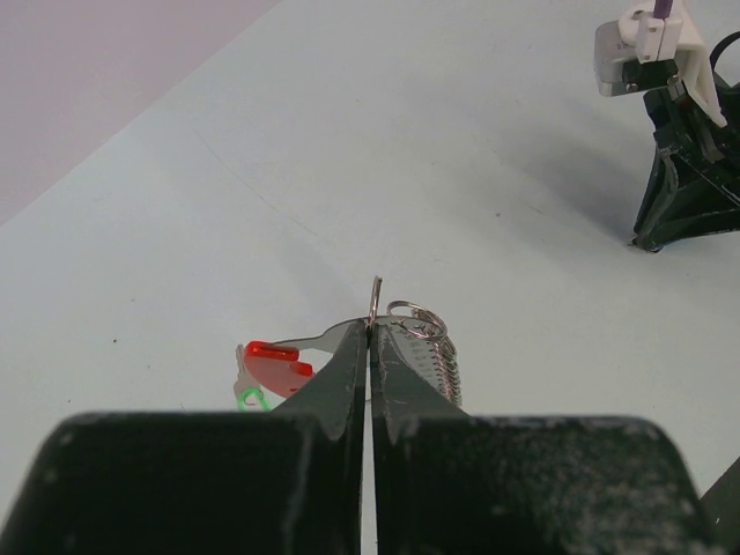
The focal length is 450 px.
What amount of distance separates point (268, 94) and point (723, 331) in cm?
52.7

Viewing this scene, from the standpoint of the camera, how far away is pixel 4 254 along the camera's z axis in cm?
55.9

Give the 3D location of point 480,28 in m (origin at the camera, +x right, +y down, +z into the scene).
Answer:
(0.122, -0.290, 0.514)

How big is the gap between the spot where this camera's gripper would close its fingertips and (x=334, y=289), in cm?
28.2

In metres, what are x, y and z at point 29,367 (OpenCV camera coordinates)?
(-0.369, 0.092, 0.479)

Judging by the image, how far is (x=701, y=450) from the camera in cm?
30.9

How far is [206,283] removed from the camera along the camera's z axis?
0.469 m

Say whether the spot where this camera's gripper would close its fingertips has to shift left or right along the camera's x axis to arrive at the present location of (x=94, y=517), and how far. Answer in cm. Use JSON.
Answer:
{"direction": "left", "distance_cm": 1.7}

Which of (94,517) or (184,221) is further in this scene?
(184,221)

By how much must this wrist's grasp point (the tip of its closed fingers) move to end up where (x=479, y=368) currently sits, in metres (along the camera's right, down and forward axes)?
(0.087, 0.053, 0.217)

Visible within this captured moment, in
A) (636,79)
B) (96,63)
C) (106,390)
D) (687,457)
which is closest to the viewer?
(636,79)

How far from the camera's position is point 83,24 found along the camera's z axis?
0.495 m

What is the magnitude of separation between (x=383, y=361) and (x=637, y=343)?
1.021ft

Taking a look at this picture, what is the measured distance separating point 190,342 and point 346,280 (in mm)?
168

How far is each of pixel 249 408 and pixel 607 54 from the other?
0.371 m

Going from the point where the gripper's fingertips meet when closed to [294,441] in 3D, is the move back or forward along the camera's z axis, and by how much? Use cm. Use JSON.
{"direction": "back", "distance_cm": 11.5}

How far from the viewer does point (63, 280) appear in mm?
520

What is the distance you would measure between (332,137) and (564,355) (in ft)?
1.089

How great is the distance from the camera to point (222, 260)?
476 mm

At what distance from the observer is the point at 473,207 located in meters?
0.426

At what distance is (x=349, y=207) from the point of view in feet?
1.515

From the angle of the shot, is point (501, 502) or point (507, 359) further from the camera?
point (507, 359)

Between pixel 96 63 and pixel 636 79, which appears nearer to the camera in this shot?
pixel 636 79

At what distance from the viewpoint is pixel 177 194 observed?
0.531m

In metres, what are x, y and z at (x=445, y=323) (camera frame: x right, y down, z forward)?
(0.061, 0.036, 0.387)

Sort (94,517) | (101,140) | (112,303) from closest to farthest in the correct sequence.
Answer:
(94,517)
(112,303)
(101,140)

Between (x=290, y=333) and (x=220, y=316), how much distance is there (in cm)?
8.1
